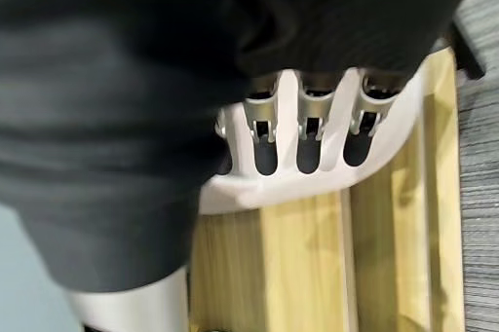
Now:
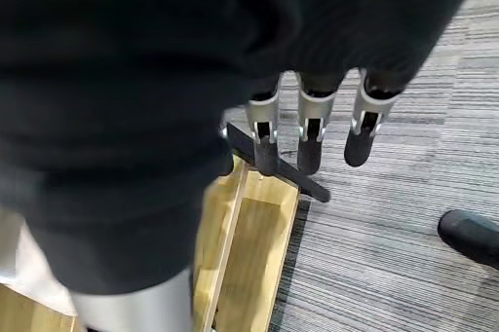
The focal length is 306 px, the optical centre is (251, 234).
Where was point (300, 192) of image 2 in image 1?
[453, 67]
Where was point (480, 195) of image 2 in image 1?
out of view
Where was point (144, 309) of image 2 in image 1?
on the gripper
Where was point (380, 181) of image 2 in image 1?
out of view
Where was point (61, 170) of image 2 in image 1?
on the gripper
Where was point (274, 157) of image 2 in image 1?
on the gripper
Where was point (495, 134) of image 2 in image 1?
out of view
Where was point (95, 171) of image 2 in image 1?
on the gripper
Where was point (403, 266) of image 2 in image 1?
out of view
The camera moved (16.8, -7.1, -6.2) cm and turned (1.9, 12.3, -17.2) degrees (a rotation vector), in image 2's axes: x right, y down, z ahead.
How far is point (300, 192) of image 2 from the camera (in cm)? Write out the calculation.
In image 1: (453, 67)
Lens distortion: small
Without the rotation = (453, 67) rotated by (-1.9, -12.3, 17.2) degrees = (400, 147)
Parallax in x = 400 - 300 = 100 px
Pixels from centre = 400 - 251 = 149 px
Depth = (focal length · move right - pixels from centre · move ahead) / parallax = (306 · 16.8 - 149 · (-6.2)) / 100 = (5140.8 - (-923.8)) / 100 = 6064.6 / 100 = 60.6 cm
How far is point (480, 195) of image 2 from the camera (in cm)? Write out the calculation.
In image 1: out of view, so can't triangulate
Depth ≈ 52.6 cm
